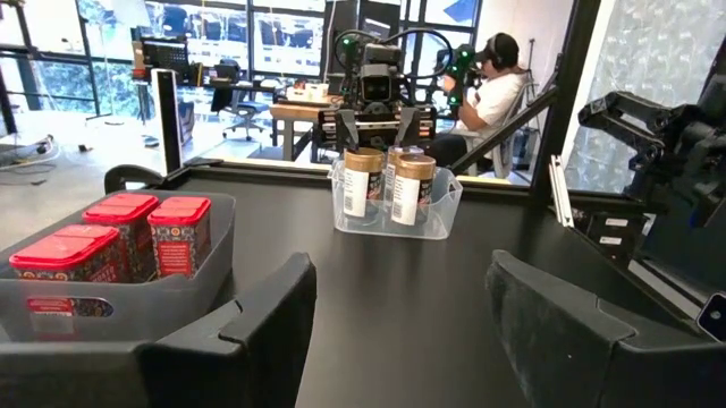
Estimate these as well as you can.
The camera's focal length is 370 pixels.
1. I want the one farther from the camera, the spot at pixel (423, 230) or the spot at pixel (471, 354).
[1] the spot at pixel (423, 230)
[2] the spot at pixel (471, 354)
1
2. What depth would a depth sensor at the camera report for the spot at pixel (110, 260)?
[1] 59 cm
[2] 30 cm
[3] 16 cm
2
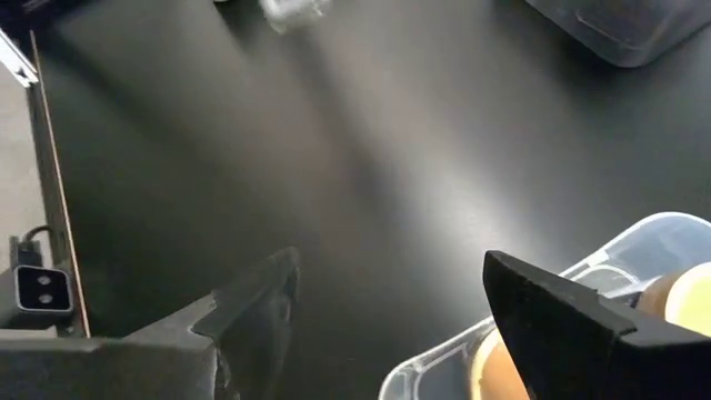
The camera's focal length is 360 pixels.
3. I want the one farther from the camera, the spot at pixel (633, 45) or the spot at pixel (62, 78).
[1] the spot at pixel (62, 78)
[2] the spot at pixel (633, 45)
1
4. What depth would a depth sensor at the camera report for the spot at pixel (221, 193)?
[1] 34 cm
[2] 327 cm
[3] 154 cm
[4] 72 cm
1
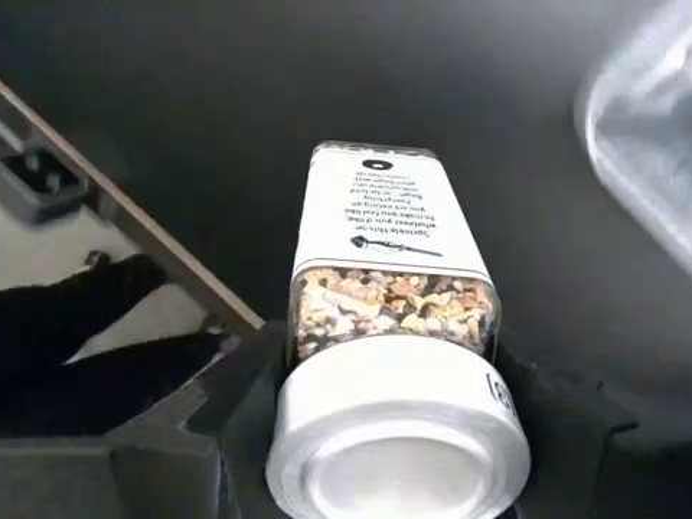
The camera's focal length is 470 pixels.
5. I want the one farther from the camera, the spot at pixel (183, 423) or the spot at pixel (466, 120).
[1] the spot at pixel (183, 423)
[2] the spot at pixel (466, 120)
2
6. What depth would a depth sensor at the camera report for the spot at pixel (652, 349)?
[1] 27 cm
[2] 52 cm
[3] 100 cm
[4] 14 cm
1
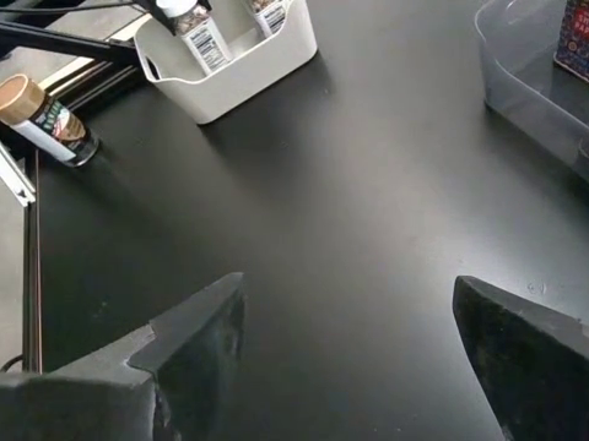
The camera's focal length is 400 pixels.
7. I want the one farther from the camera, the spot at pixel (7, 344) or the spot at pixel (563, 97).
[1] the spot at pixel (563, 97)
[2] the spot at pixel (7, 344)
2
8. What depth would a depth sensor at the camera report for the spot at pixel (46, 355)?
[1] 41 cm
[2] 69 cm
1
